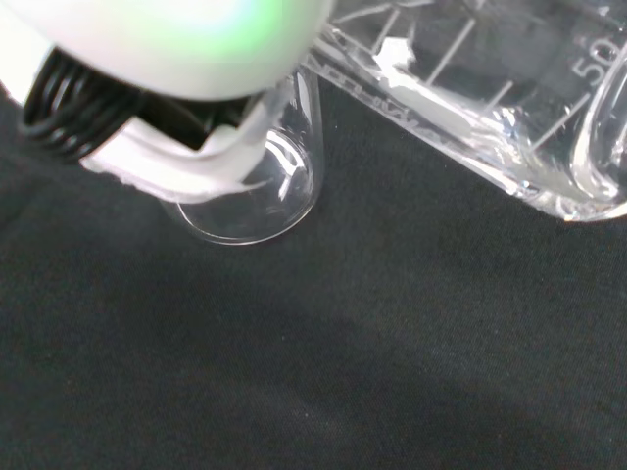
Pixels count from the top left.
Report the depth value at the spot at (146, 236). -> 222 millimetres.
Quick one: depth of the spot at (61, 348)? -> 202 millimetres.
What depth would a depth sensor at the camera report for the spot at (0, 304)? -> 211 millimetres.
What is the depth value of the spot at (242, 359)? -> 197 millimetres.
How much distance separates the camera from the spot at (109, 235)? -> 223 millimetres.
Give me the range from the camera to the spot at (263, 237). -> 219 millimetres.
